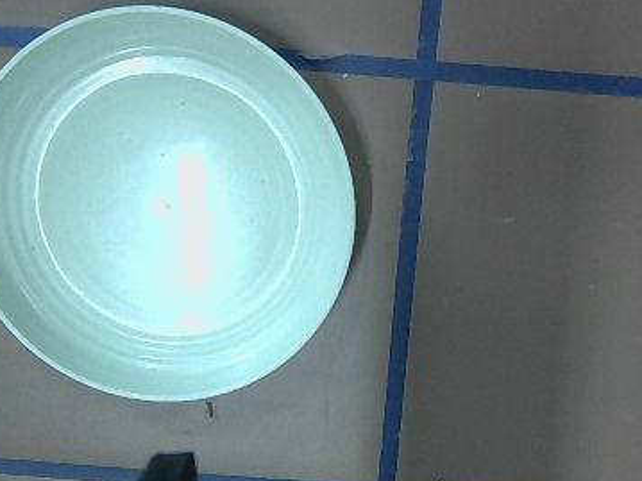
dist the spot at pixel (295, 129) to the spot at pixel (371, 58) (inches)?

About 2.1 inches

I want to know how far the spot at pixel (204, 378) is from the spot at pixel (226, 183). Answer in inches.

About 4.1 inches

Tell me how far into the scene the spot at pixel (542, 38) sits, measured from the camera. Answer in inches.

About 16.4 inches

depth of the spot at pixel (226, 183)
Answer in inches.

About 17.3 inches

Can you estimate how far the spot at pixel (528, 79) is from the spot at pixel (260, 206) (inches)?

About 6.0 inches

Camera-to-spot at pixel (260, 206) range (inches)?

About 17.3 inches

